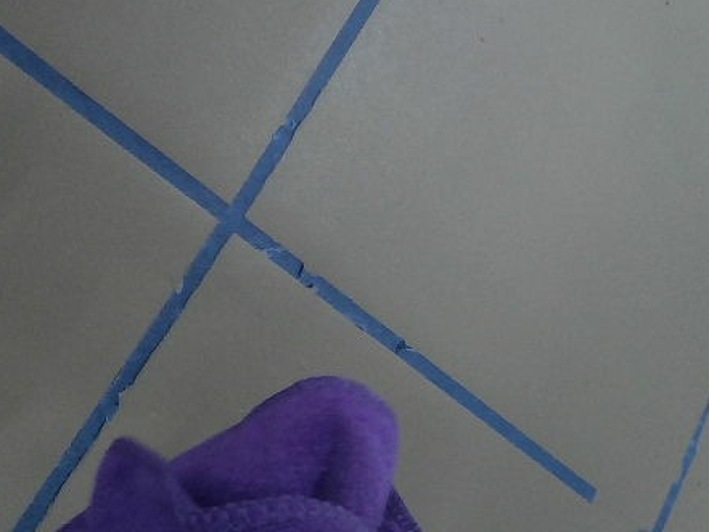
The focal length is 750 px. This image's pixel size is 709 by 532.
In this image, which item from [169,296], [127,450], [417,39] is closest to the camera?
[127,450]

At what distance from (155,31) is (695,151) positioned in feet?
1.343

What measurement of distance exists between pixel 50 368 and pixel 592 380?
0.354 metres

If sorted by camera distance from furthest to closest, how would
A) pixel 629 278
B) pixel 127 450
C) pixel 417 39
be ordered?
1. pixel 629 278
2. pixel 417 39
3. pixel 127 450

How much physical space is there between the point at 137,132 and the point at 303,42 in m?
0.106

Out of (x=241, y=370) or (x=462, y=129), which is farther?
(x=462, y=129)

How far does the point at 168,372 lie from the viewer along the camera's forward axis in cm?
36.6

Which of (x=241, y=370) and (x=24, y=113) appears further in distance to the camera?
(x=241, y=370)

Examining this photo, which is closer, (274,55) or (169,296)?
(169,296)

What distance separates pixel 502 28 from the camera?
473 mm

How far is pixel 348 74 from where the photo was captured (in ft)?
1.364

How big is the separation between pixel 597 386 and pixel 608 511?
0.088 meters

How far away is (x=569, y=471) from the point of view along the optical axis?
1.683 feet

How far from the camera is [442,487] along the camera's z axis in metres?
0.458

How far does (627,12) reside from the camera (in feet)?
1.740

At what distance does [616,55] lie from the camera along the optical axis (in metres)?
0.526

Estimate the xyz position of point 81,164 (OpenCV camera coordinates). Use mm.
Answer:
(-128, -48, 341)

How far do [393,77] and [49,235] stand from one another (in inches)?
8.31

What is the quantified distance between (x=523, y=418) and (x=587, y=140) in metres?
0.189

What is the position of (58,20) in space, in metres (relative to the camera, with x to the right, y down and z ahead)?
(-0.136, -0.114, 0.334)

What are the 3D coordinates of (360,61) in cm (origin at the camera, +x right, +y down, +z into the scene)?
(0.3, -11.5, 42.0)

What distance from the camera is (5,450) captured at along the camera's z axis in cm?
32.7

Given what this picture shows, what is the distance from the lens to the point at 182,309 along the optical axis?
36.9cm
